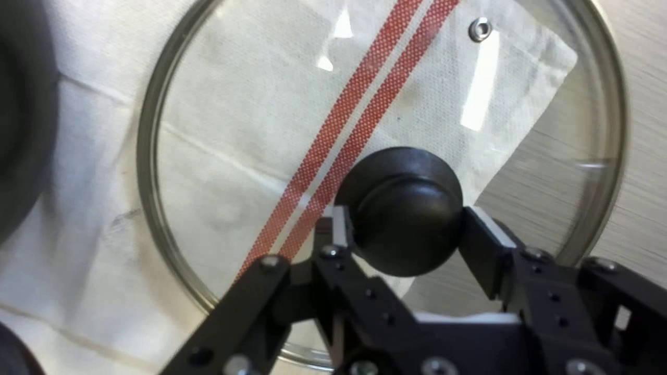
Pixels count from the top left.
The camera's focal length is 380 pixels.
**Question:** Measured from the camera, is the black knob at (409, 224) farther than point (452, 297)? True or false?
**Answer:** False.

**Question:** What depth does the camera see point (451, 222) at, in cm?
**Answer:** 16 centimetres.

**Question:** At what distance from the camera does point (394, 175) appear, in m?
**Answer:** Somewhere near 0.16 metres.

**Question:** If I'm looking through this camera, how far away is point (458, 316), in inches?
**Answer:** Close to 10 inches.

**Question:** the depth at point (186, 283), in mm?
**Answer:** 225 millimetres or so.

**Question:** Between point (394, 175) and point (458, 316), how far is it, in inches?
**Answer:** 6 inches or so.

